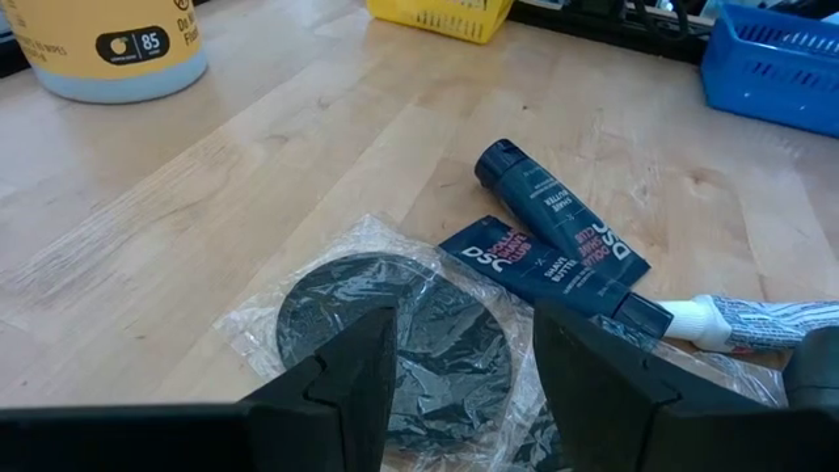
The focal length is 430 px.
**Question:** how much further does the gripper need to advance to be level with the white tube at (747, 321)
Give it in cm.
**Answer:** 6.0 centimeters

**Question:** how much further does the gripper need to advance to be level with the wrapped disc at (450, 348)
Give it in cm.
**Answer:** 4.0 centimeters

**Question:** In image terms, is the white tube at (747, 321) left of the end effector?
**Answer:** No

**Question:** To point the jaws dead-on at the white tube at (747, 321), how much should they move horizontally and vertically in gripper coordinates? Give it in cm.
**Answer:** Right: 12.8 centimeters, down: 3.8 centimeters

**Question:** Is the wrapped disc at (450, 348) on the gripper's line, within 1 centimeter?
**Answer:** No

